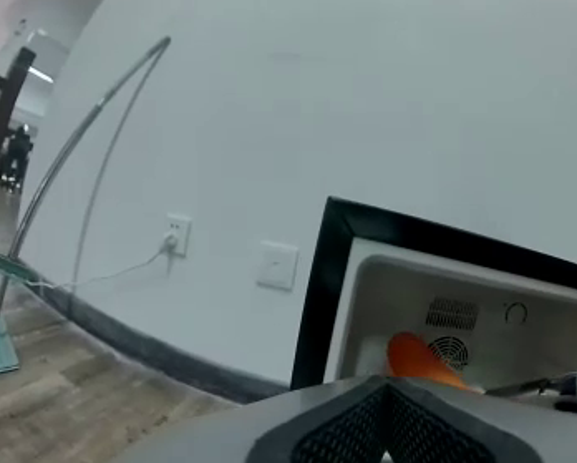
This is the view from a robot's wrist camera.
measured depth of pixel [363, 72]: 548mm
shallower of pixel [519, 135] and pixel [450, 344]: pixel [450, 344]
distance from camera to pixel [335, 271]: 150mm
